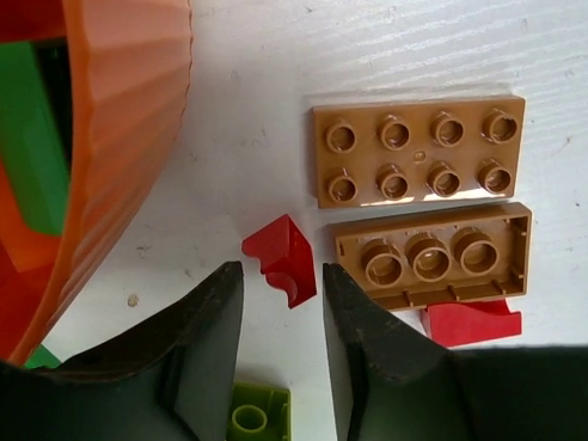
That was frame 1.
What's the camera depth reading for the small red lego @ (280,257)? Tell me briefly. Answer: 13.7 cm.
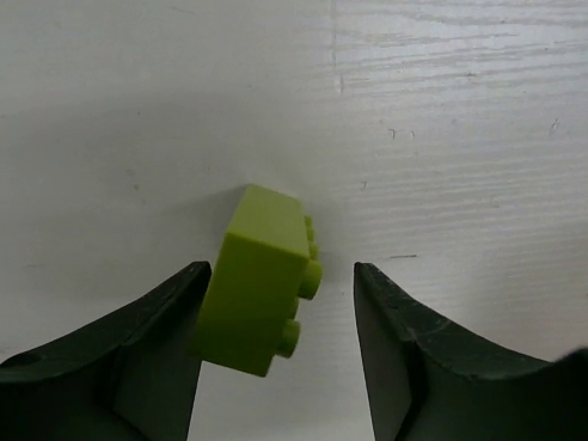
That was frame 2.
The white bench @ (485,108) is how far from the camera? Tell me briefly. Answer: The camera is 15.4 cm from the white bench @ (485,108).
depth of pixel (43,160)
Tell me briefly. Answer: About 15.7 cm.
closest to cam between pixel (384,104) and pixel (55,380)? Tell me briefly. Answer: Pixel (55,380) is the nearer one.
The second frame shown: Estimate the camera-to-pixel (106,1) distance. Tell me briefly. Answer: It's roughly 14.5 cm from the lens.
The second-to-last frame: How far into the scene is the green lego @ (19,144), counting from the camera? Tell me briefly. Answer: The depth is 8.4 cm.
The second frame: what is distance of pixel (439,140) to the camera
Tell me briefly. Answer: Somewhere near 15.6 cm.
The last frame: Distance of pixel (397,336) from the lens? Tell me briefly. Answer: Maybe 8.6 cm.
